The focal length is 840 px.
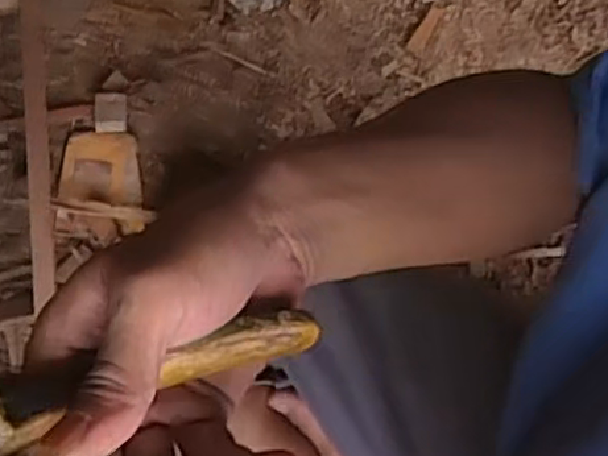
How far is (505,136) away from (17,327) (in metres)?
0.46

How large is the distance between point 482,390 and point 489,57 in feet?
1.12

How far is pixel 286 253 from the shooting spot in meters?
0.31

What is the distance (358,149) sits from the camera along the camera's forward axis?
0.35 meters

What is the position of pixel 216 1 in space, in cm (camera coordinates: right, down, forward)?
(-8.2, -21.6, 78.2)

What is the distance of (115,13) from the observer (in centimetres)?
77.3

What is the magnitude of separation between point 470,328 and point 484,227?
0.24 metres

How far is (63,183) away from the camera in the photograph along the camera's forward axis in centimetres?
72.9

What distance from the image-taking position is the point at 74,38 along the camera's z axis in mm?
769

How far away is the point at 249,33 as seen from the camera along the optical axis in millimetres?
783

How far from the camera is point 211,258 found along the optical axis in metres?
0.27

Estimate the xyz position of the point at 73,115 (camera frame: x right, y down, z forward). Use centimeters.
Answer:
(-21.3, -10.3, 75.0)

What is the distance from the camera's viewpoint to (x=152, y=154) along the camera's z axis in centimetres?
75.2

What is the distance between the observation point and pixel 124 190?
2.434 feet

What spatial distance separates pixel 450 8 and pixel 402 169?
49.4 centimetres

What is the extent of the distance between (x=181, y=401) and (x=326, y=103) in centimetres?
52.4

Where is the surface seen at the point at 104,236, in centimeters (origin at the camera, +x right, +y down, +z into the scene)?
(-17.5, 0.8, 72.6)
